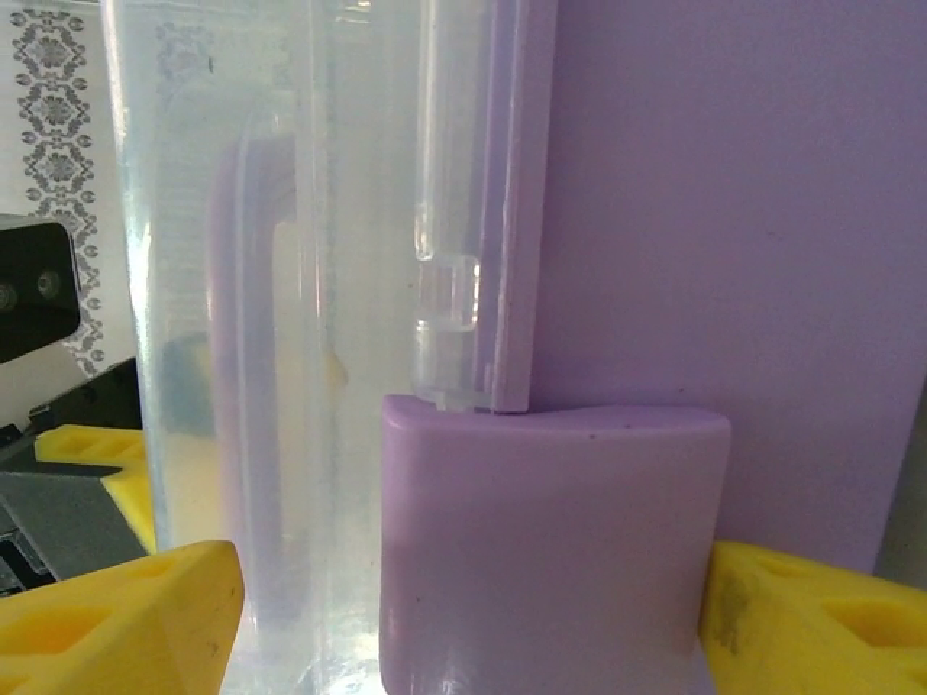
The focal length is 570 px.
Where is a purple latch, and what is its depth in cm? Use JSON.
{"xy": [558, 550], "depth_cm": 7.8}
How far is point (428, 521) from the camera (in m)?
0.077
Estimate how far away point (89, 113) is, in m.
0.611
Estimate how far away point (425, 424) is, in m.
0.076
